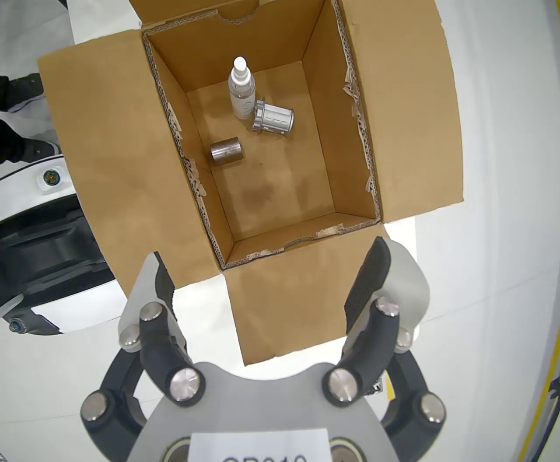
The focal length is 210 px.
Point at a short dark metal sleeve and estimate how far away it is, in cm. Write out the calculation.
Location: (227, 152)
Endpoints: (211, 156), (242, 147)
Span in pixels = sqrt((242 - 211)**2 + (156 - 147)**2) = 32 px
Physical span ~ 5.5 cm
Depth = focal length * physical span / span in pixels = 210 * 5.5 / 32 = 36.1 cm
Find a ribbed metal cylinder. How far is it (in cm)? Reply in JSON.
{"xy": [273, 119], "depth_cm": 34.9}
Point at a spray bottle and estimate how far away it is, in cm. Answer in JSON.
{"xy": [241, 93], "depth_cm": 28.8}
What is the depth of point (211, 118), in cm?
37.8
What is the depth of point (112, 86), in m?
0.218
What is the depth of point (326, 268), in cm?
27.9
